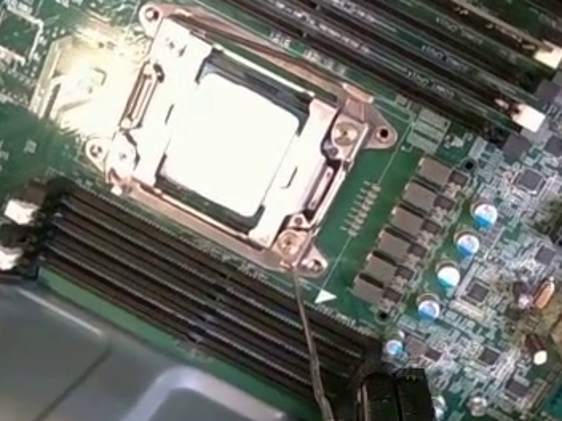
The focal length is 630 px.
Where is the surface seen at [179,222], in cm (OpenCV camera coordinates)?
(-3.9, 0.4, 24.7)

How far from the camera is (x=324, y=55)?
22.0cm

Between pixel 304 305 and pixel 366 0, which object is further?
pixel 304 305

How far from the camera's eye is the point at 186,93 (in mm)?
229

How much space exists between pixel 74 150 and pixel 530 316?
18.6cm

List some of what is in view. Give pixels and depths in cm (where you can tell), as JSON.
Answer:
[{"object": "green motherboard", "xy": [503, 206], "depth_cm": 22.2}, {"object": "thin wire lever", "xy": [310, 342]}, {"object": "cpu", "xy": [230, 134], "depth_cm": 22.8}]

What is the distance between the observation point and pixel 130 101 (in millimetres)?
236

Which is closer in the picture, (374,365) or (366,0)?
(366,0)

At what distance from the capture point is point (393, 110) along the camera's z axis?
8.74 inches

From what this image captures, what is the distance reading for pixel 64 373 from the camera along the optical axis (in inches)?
9.09

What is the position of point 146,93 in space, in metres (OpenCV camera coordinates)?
(-0.048, -0.043, 0.233)

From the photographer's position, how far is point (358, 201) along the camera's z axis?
23.2cm

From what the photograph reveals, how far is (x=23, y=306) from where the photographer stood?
25.4 centimetres

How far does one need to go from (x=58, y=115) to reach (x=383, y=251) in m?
0.135

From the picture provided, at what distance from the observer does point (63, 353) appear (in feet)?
0.786

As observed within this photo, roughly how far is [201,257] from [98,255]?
0.042 metres

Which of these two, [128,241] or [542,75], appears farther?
[128,241]

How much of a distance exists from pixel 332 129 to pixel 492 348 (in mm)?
104
